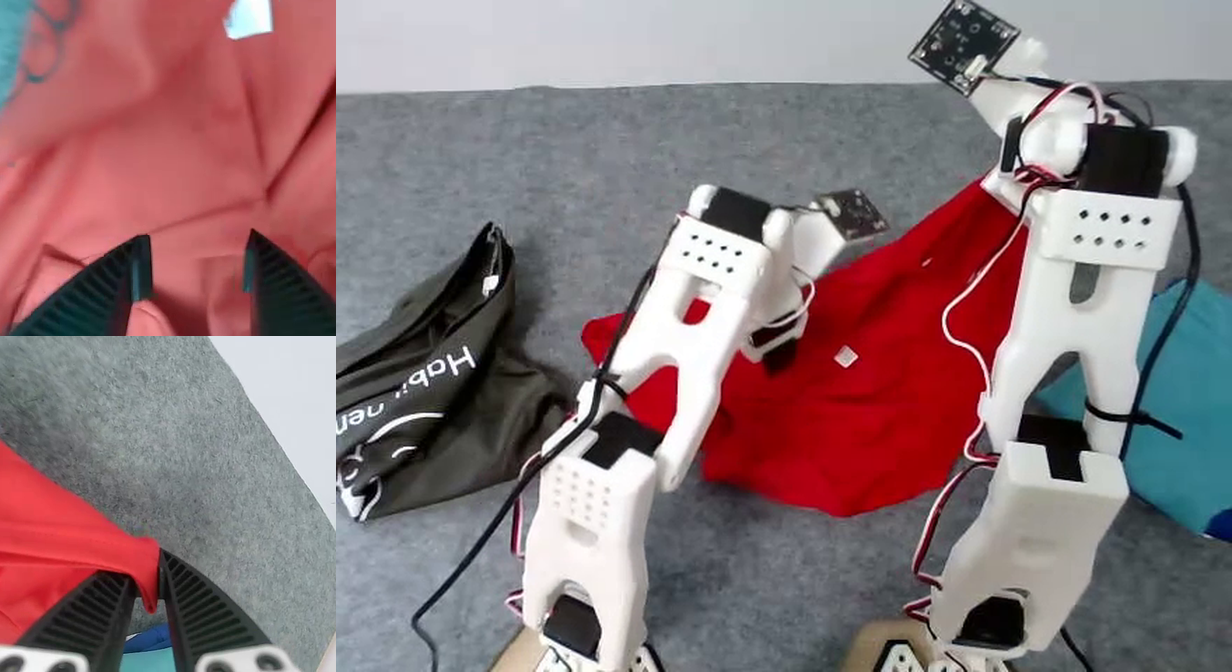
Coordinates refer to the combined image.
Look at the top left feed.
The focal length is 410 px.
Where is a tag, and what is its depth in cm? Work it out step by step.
Pixel: (249, 12)
Edges: (227, 16), (271, 6)
Apparent size = sqrt((271 - 227)^2 + (16 - 6)^2) = 45 px
Actual size: about 1.5 cm
Distance = focal length * actual size / apparent size = 410 * 1.5 / 45 = 13.7 cm
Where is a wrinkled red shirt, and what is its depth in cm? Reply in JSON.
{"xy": [158, 139], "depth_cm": 16.0}
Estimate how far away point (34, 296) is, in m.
0.181
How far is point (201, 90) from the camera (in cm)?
15.4
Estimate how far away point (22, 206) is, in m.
0.164
